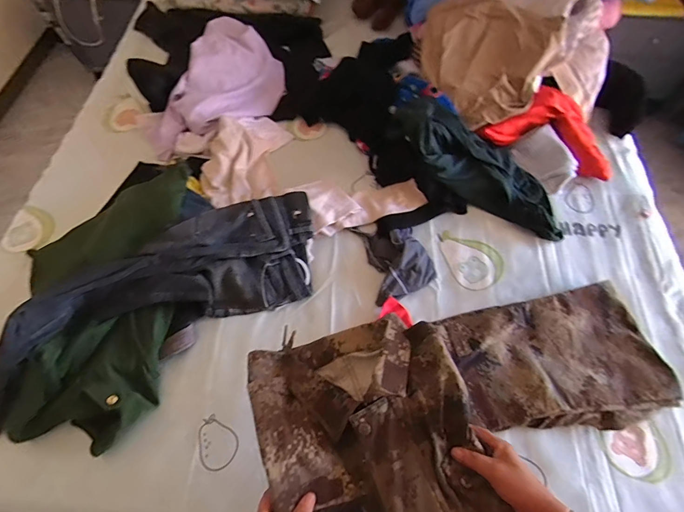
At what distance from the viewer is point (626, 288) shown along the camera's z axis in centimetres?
89.6

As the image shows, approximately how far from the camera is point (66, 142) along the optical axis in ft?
3.839

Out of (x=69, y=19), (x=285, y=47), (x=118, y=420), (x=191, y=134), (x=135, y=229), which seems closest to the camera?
(x=118, y=420)

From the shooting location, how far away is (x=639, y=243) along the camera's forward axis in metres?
0.969

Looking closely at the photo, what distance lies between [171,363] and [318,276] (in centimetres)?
39.4

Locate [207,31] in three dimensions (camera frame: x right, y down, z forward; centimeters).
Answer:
(-44.8, -75.0, 121.7)

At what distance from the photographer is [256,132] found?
3.863 ft

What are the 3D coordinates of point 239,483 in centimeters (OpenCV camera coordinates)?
(-19.8, 44.3, 70.8)

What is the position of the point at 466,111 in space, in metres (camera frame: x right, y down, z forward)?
(0.354, -0.411, 1.035)

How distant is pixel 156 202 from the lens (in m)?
0.915

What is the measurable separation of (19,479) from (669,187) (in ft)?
7.933

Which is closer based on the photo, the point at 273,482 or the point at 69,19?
the point at 273,482

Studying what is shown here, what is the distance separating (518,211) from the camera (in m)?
0.982

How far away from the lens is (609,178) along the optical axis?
3.333ft

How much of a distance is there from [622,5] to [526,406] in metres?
1.284

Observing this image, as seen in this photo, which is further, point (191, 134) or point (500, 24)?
point (191, 134)

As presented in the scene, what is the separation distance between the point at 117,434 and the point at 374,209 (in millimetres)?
803

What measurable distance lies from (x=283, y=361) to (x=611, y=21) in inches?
60.17

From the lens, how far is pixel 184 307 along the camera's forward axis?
857 mm

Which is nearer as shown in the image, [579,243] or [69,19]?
[579,243]

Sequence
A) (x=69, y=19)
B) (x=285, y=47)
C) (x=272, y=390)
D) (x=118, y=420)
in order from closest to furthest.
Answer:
(x=272, y=390)
(x=118, y=420)
(x=285, y=47)
(x=69, y=19)

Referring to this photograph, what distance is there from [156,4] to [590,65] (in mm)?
1539

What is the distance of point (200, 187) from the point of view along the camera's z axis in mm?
1038
